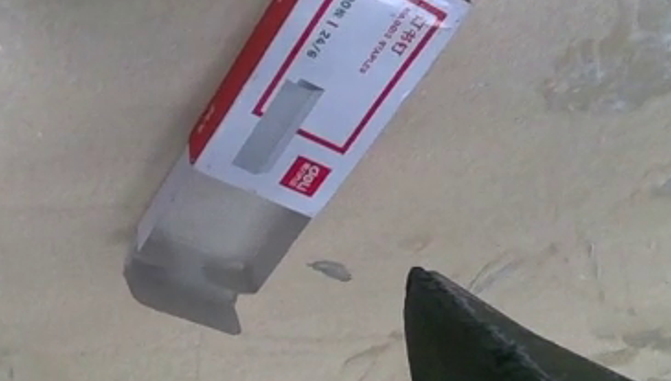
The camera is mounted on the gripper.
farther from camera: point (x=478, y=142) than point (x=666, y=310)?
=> no
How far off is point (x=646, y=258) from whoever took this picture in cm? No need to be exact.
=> 26 centimeters
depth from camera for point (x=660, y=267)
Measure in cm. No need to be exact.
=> 27 centimeters
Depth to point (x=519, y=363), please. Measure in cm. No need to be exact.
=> 10 centimeters
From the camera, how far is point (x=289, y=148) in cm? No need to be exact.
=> 20 centimeters
